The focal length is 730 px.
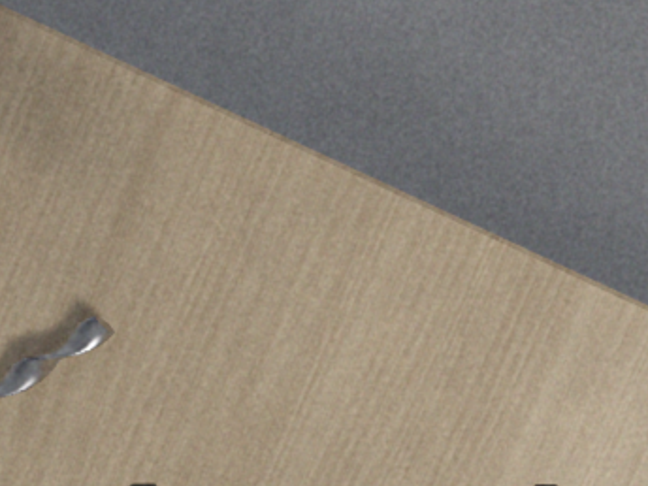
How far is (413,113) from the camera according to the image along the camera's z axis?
2.889 ft

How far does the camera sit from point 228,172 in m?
0.252

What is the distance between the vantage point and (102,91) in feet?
0.836

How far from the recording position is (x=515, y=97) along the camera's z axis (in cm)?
87.4

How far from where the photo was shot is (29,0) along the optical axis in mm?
910

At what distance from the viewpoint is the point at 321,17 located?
2.921 ft

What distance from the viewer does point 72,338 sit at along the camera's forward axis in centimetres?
24.7

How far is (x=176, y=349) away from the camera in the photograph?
9.88 inches

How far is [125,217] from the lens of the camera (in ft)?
0.831
